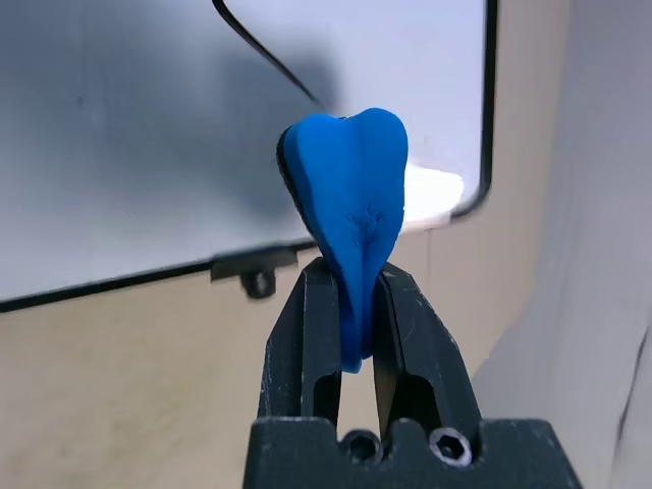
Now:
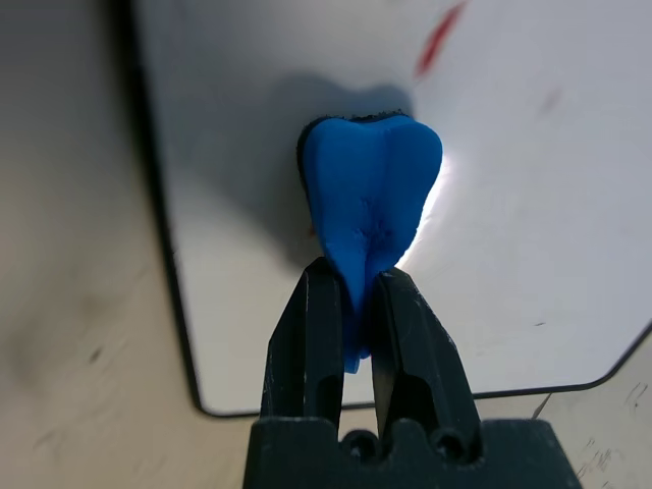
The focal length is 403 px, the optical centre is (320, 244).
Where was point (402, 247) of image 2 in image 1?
moved
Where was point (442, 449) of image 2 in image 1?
on the gripper
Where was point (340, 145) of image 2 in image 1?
moved
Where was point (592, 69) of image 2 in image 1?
out of view
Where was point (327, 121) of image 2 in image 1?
moved
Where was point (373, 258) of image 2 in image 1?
moved
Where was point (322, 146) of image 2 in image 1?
moved
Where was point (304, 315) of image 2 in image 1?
on the gripper
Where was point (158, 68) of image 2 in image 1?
out of view
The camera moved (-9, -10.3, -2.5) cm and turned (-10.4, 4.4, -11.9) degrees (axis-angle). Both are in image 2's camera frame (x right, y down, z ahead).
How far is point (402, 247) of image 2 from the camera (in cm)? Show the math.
Match in image 1: it moved, so can't triangulate
Depth ≈ 10.8 cm
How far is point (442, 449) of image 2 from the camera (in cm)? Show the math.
Match in image 1: it moves with the camera, so can't triangulate
Depth ≈ 6.5 cm
